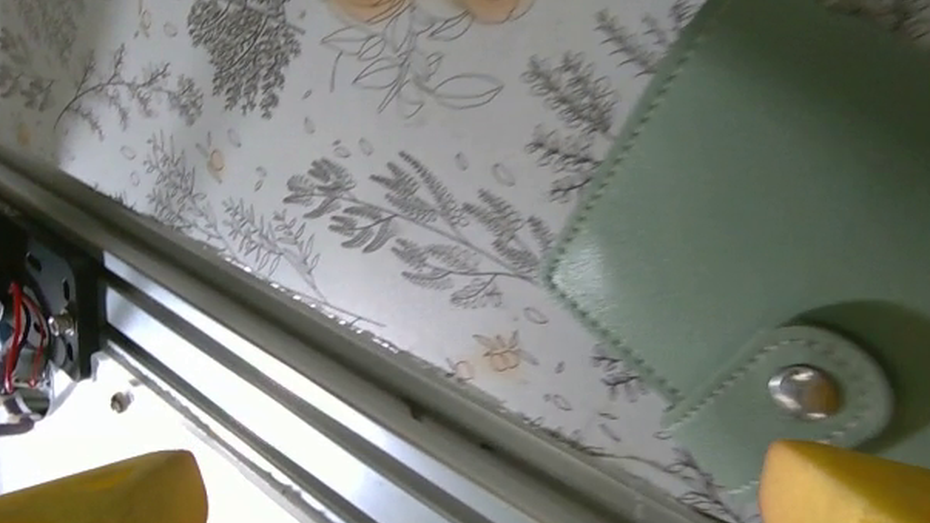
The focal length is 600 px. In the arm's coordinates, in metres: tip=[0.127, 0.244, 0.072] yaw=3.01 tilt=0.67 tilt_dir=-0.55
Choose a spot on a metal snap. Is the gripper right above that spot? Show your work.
Metal snap: pixel (804, 391)
Spot straight below the gripper: (630, 358)
Gap right in the image ~ 0.039 m
Gap up in the image ~ 0.008 m, after correcting for the viewing angle (in raw pixels, the point is below the landing spot)
Image right, in the arm's axes = (cos(yaw), sin(yaw)) = (cos(3.01), sin(3.01)) = (-0.991, 0.131)
Image up, in the arm's axes = (-sin(yaw), cos(yaw)) = (-0.131, -0.991)
Move = gap right * image right + gap up * image up = 0.039 * (-0.991, 0.131) + 0.008 * (-0.131, -0.991) = (-0.040, -0.003) m
Goal = tip + move = (0.127, 0.244) + (-0.040, -0.003) = (0.087, 0.241) m
Distance to move = sqrt((-0.040)**2 + (-0.003)**2) = 0.040 m
Lined up (within 0.02 m)? 0.040 >= 0.02, so no
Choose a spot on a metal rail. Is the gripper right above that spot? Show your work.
Metal rail: pixel (364, 386)
Spot straight below the gripper: (630, 358)
Gap right in the image ~ -0.094 m
Gap up in the image ~ -0.032 m
Image right, in the arm's axes = (cos(yaw), sin(yaw)) = (cos(3.01), sin(3.01)) = (-0.991, 0.131)
Image up, in the arm's axes = (-sin(yaw), cos(yaw)) = (-0.131, -0.991)
Move = gap right * image right + gap up * image up = -0.094 * (-0.991, 0.131) + (-0.032) * (-0.131, -0.991) = (0.097, 0.019) m
Goal = tip + move = (0.127, 0.244) + (0.097, 0.019) = (0.224, 0.263) m
Distance to move = sqrt(0.097**2 + 0.019**2) = 0.099 m
Lined up (within 0.02 m)? 0.099 >= 0.02, so no
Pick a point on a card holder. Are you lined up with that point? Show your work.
Card holder: pixel (758, 232)
Spot straight below the gripper: (630, 358)
Gap right in the image ~ 0.029 m
Gap up in the image ~ 0.034 m
Image right, in the arm's axes = (cos(yaw), sin(yaw)) = (cos(3.01), sin(3.01)) = (-0.991, 0.131)
Image up, in the arm's axes = (-sin(yaw), cos(yaw)) = (-0.131, -0.991)
Move = gap right * image right + gap up * image up = 0.029 * (-0.991, 0.131) + 0.034 * (-0.131, -0.991) = (-0.033, -0.030) m
Goal = tip + move = (0.127, 0.244) + (-0.033, -0.030) = (0.094, 0.214) m
Distance to move = sqrt((-0.033)**2 + (-0.030)**2) = 0.045 m
Lined up (within 0.02 m)? 0.045 >= 0.02, so no
